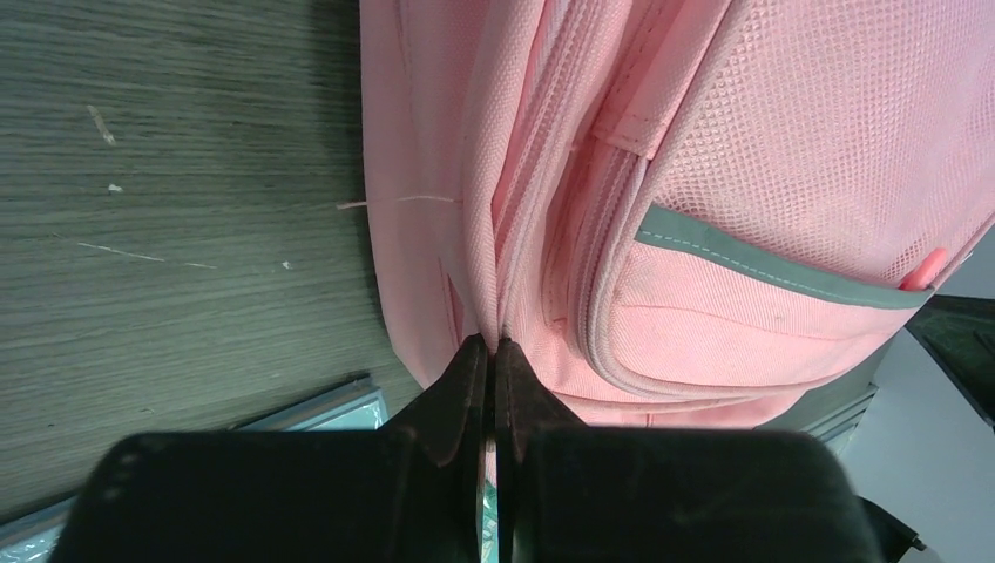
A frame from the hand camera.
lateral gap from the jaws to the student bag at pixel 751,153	0.07 m to the right.
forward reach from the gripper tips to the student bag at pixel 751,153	0.02 m.
